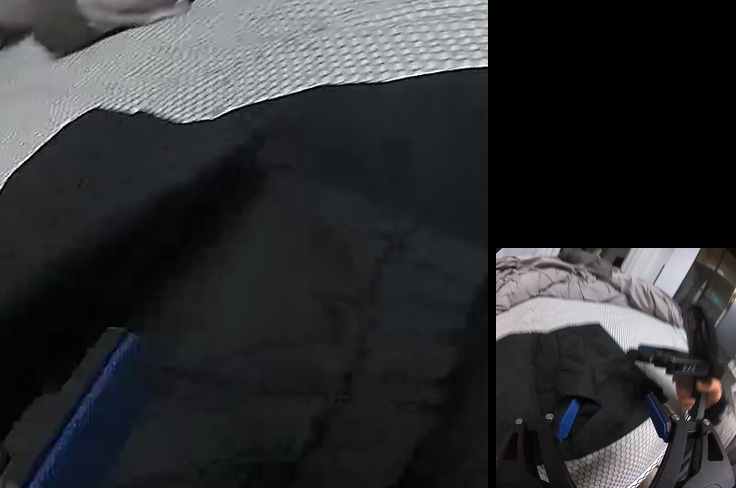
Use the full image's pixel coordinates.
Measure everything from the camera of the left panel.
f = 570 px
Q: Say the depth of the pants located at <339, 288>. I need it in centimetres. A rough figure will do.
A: 21
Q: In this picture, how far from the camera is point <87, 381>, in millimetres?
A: 102
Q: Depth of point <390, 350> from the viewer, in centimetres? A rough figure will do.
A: 18
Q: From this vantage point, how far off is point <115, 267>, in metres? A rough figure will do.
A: 0.25
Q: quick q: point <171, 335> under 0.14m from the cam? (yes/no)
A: no
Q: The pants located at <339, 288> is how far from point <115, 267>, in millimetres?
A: 105
